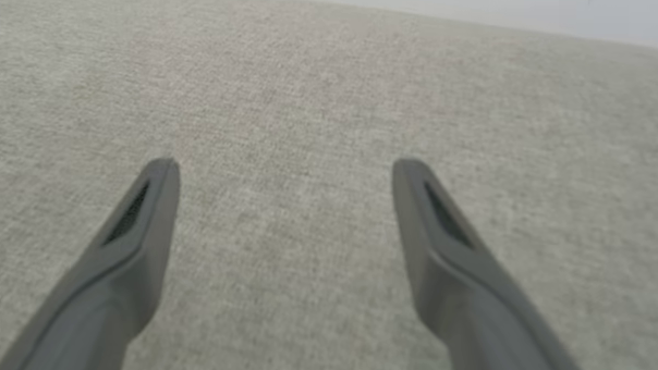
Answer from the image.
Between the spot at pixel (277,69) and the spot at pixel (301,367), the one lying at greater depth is the spot at pixel (277,69).
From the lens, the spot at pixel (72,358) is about 6.8 centimetres away.
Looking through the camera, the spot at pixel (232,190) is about 14.5 centimetres away.
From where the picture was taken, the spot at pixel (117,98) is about 17.9 centimetres away.
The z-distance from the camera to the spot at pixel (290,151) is 16.0 centimetres.
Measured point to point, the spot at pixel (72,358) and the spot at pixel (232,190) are 8.0 centimetres apart.
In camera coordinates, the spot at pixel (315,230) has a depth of 13.5 centimetres.
